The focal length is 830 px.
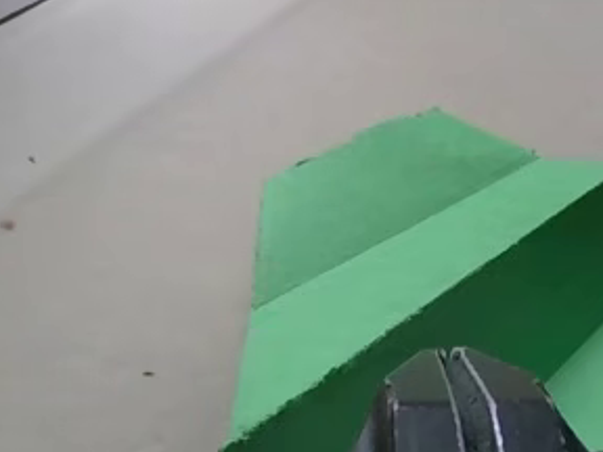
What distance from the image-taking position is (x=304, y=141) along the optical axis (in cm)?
26.3

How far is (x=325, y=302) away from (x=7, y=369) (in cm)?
7.6

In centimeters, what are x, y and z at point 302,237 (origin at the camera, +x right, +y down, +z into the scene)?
(0.1, 0.4, 22.9)

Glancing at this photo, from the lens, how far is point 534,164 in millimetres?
251

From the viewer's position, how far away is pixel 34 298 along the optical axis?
21.0cm

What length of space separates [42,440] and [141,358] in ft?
0.10

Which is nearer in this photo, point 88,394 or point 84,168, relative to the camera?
point 88,394

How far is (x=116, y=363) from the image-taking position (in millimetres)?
198

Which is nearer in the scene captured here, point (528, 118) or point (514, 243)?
point (514, 243)

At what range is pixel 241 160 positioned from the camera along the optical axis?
0.837 ft

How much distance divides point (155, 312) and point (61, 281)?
0.084 feet

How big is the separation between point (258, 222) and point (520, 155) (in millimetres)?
88

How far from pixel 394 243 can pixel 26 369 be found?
9.8 cm

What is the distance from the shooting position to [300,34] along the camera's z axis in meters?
0.31

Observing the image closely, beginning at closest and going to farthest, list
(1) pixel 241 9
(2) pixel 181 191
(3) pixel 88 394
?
1. (3) pixel 88 394
2. (2) pixel 181 191
3. (1) pixel 241 9

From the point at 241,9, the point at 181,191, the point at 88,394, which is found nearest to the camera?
the point at 88,394

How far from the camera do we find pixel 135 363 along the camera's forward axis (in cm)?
19.9

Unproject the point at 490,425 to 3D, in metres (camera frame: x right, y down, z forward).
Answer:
(0.017, 0.017, 0.069)

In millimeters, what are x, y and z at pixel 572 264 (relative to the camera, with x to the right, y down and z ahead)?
(72, 10, 213)

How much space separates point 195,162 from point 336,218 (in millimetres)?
48

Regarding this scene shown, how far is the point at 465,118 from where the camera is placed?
27.8 centimetres

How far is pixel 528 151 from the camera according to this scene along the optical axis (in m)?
0.27
